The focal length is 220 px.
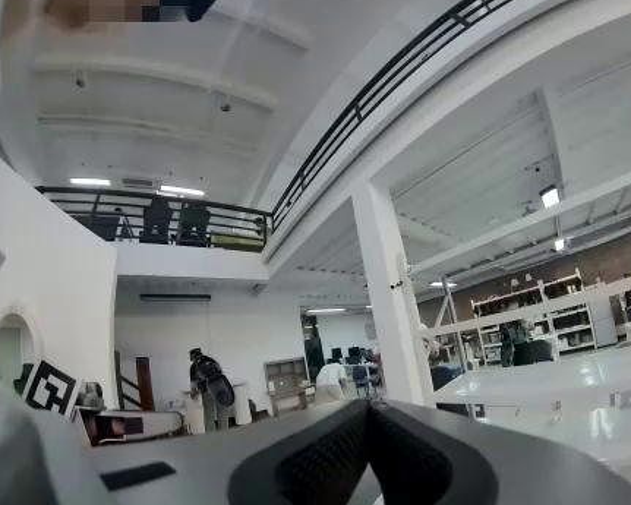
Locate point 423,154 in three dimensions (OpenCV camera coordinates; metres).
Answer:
(0.744, -0.741, 1.454)

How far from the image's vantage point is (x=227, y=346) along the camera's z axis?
13.379 feet

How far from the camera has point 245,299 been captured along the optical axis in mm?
4626

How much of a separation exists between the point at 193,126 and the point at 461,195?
569.2 centimetres

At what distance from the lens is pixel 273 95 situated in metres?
4.504

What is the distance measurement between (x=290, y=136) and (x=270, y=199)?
6.706ft

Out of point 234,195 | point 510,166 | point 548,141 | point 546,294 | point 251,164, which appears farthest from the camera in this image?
point 234,195

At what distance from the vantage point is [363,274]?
15.483 feet

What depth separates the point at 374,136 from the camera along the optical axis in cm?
165.7

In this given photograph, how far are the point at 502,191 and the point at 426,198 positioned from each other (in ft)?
3.333

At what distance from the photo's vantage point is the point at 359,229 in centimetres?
172.1

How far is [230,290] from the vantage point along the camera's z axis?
15.025 feet

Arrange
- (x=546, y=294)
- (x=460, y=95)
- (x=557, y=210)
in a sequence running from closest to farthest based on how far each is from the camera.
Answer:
(x=557, y=210)
(x=460, y=95)
(x=546, y=294)

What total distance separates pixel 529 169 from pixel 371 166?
6.137 feet

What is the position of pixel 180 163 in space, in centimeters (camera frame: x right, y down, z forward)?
(-369.9, -247.8, 583.7)

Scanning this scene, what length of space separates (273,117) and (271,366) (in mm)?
5326

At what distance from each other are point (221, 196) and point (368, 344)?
19.976 ft

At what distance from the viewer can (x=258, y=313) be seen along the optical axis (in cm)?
459.1

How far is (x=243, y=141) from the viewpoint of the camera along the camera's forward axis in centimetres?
549.0

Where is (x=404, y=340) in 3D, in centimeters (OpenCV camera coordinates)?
(54.7, 54.4, 122.7)

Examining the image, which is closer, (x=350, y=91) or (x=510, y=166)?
(x=510, y=166)

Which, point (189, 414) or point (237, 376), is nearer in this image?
point (189, 414)

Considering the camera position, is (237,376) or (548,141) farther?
(237,376)
